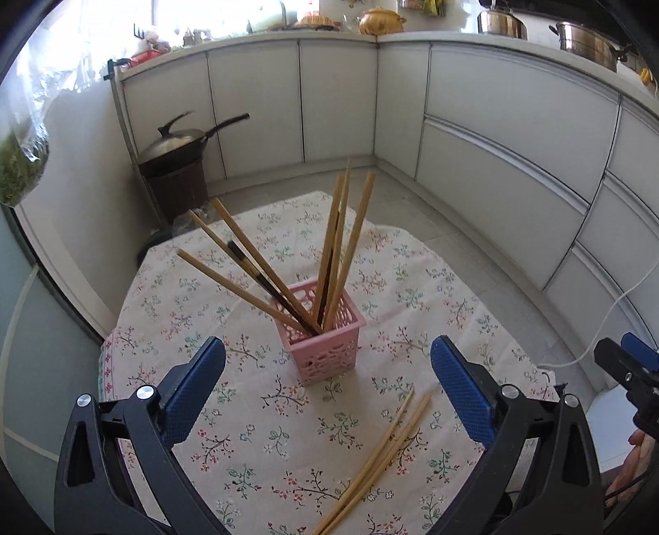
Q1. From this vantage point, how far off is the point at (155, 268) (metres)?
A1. 0.422

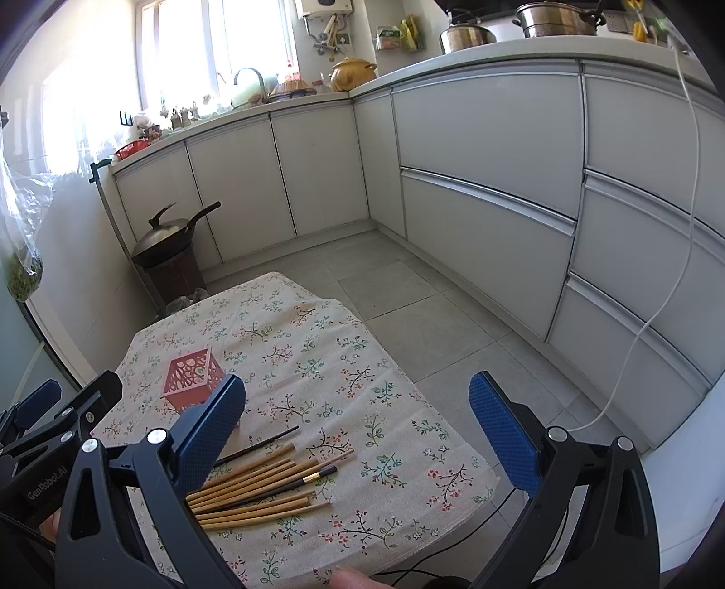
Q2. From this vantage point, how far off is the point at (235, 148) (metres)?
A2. 1.041

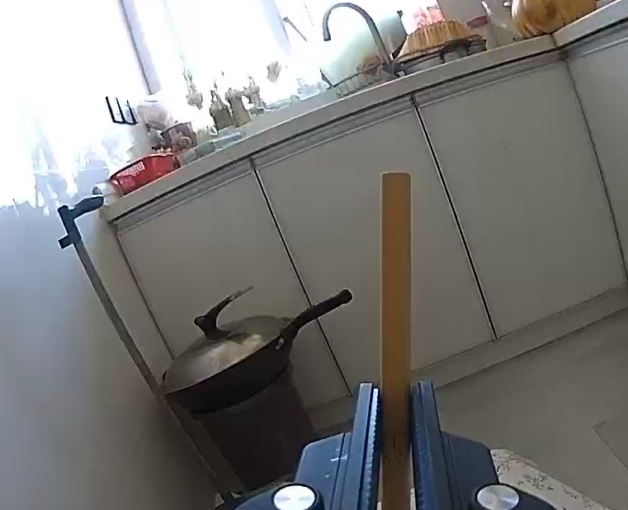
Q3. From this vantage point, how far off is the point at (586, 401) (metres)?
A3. 0.960

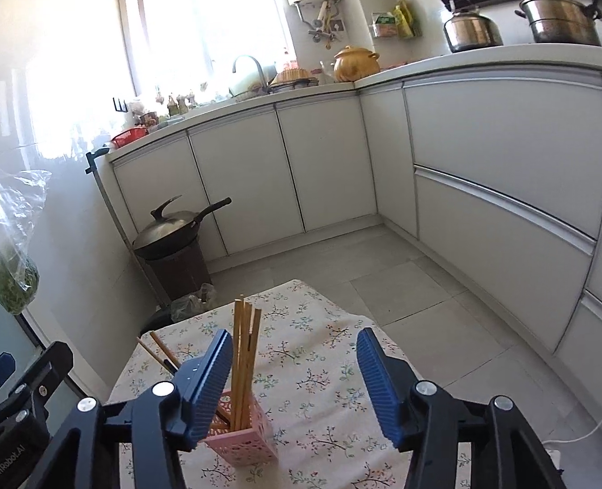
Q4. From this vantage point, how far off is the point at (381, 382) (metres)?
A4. 0.080

